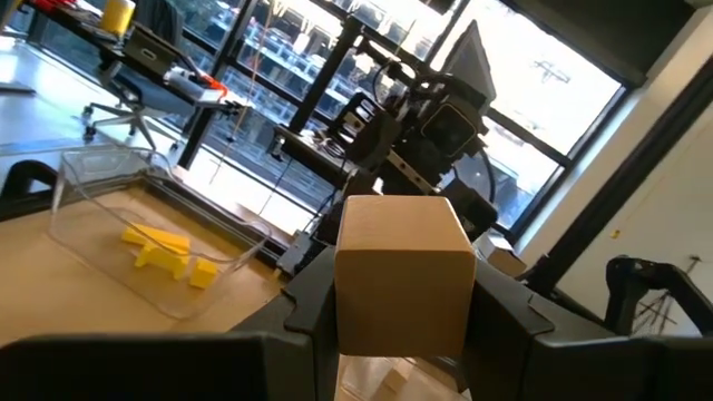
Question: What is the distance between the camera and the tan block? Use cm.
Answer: 8.0

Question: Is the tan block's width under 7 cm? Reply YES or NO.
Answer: YES

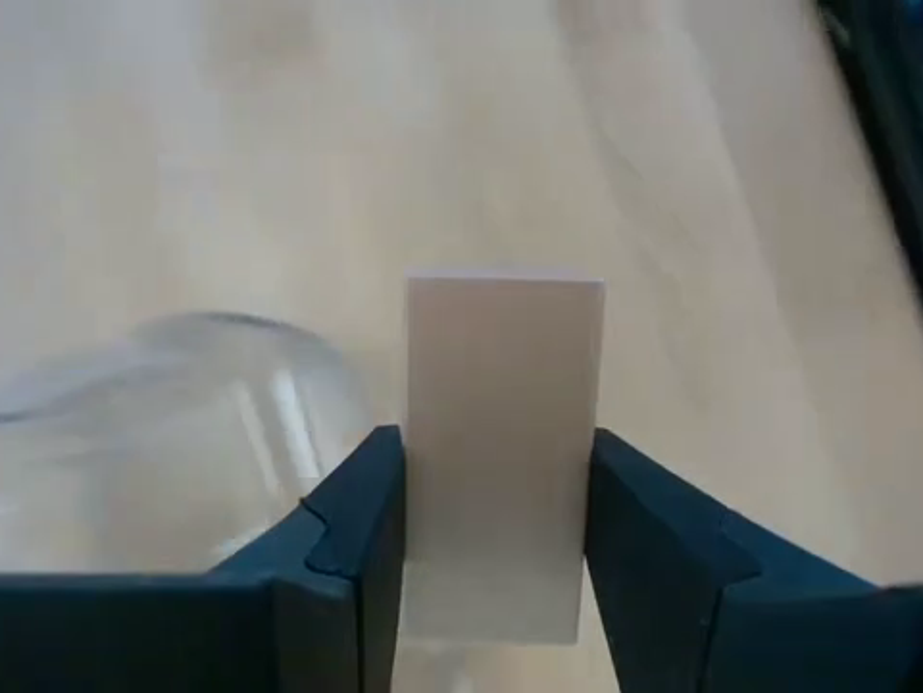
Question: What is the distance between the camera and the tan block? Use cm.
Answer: 9.4

